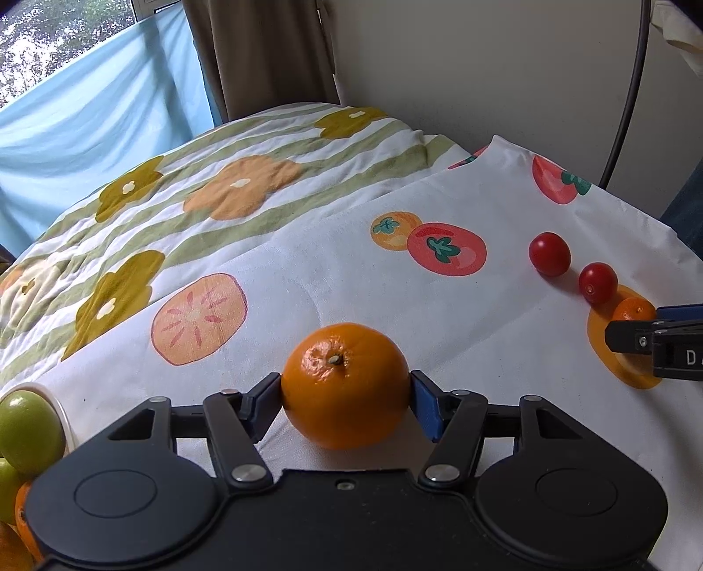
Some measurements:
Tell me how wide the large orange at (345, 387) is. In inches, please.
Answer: 2.1 in.
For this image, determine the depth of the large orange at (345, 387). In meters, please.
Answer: 0.120 m.
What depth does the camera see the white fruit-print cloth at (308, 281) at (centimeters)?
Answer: 22.9 cm.
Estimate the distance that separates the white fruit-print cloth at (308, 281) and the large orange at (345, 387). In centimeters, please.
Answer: 12.1 cm.
